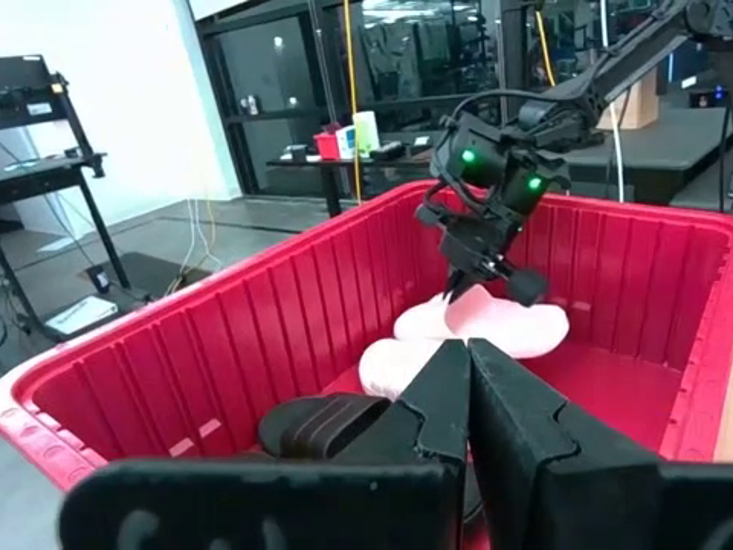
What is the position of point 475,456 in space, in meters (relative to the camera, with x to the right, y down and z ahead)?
(0.020, 0.034, 0.090)

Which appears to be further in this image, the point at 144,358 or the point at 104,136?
the point at 104,136

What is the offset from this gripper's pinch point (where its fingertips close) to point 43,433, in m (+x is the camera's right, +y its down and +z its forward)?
(-0.225, 0.081, 0.225)

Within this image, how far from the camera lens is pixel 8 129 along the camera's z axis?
3150 millimetres

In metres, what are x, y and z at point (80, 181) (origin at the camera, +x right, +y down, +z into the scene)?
(-1.738, -0.573, 3.202)

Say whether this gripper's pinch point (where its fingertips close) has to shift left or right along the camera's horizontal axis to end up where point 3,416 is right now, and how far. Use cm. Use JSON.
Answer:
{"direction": "left", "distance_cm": 26.6}

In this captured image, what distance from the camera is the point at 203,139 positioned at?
5.562 meters

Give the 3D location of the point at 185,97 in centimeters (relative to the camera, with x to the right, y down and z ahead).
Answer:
(-185.9, -184.6, 534.2)

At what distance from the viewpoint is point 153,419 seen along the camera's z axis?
1.528 feet

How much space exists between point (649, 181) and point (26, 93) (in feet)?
10.802

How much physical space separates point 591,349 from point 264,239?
3.845 meters

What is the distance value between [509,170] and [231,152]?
569.4cm

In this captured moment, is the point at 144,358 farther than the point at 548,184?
No

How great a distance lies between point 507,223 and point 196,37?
18.844 feet

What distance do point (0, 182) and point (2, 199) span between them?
3.65 inches

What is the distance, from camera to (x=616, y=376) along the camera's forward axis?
1.918ft

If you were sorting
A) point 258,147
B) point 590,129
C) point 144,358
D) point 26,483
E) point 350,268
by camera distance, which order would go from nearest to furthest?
point 144,358 < point 590,129 < point 350,268 < point 26,483 < point 258,147

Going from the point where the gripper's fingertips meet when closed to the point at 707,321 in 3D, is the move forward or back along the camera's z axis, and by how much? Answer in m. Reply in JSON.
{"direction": "forward", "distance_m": 0.231}

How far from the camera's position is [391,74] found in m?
4.396

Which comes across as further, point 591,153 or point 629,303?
point 591,153

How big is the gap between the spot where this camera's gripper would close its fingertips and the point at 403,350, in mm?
520

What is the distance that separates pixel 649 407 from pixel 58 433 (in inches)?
21.80

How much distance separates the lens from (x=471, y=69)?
13.101 ft

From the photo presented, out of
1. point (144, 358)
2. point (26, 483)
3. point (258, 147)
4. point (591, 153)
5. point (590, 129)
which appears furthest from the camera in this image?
point (258, 147)

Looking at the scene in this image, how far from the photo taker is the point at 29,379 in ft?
1.274

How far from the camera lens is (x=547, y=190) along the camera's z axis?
0.540 metres

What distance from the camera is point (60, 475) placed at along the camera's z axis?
0.293 m
